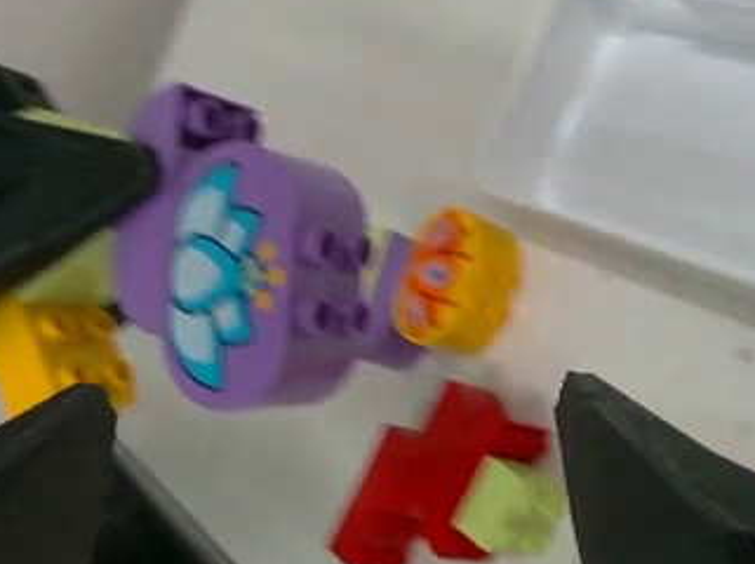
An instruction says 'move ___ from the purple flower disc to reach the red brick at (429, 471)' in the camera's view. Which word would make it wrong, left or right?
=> left
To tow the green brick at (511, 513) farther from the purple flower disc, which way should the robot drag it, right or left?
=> right
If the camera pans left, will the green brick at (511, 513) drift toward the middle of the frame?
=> no
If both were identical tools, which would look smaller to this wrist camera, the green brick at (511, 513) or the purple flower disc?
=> the green brick
